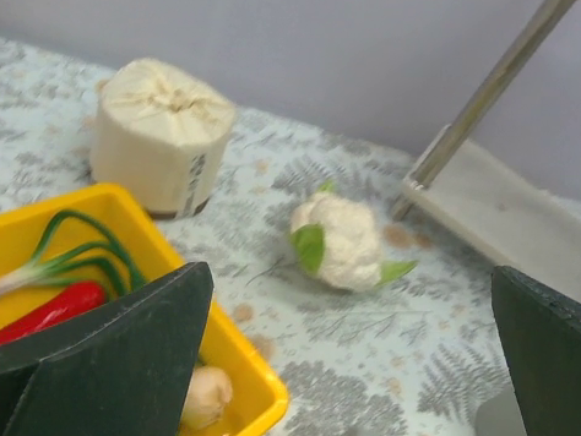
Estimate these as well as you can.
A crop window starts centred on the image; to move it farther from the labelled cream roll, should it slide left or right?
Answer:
right
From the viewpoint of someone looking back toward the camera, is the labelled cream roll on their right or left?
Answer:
right
